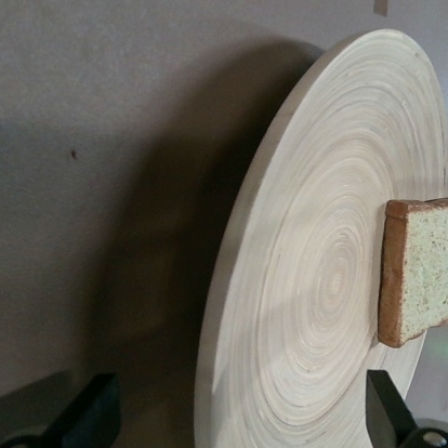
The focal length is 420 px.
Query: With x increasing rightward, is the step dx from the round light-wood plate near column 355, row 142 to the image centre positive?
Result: No.
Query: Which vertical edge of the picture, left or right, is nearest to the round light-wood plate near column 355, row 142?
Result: Right.
